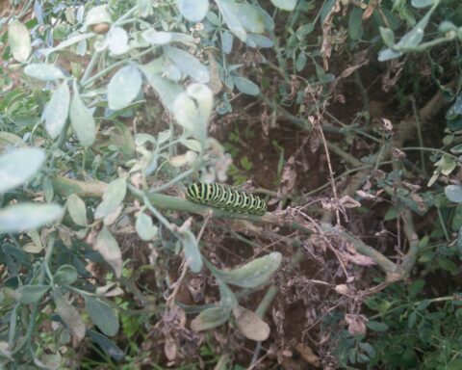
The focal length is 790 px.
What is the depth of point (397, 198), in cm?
47.4
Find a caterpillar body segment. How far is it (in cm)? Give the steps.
Location: (225, 198)
Edges: (187, 189), (266, 207)
Size in pixels = sqrt((266 - 187)^2 + (207 - 189)^2) = 81 px
Actual size ≈ 4.3 cm
Distance from the camera = focal length * actual size / size in pixels = 790 * 4.3 / 81 = 41.9 cm
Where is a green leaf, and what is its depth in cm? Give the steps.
Location: (251, 272)
Edges: (223, 280), (280, 262)
Size in pixels = sqrt((280 - 223)^2 + (280 - 262)^2) = 60 px
Actual size ≈ 2.5 cm
Distance from the camera = focal length * actual size / size in pixels = 790 * 2.5 / 60 = 32.9 cm
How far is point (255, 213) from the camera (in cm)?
44.3
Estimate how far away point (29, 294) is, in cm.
35.5
